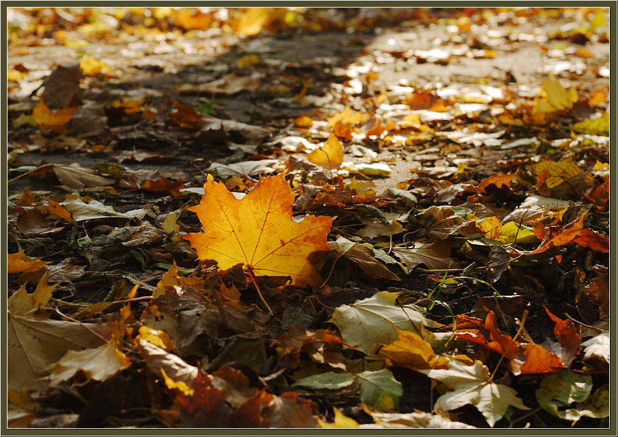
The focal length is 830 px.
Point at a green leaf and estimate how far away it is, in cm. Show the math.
Pixel: (378, 321)
Edge pixels: (330, 321), (439, 324)
Size in pixels = √((439 - 330)² + (324 - 321)²) = 109 px
Physical size ≈ 8.3 cm
Depth = focal length · physical size / size in pixels = 830 · 8.3 / 109 = 63.2 cm
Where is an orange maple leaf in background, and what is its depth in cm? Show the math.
Pixel: (259, 231)
Edge pixels: (189, 210), (326, 250)
Size in pixels = √((326 - 189)² + (250 - 210)²) = 143 px
Physical size ≈ 11.1 cm
Depth = focal length · physical size / size in pixels = 830 · 11.1 / 143 = 64.4 cm
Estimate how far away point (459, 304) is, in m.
0.68
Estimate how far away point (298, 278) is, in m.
0.67
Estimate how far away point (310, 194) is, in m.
0.81
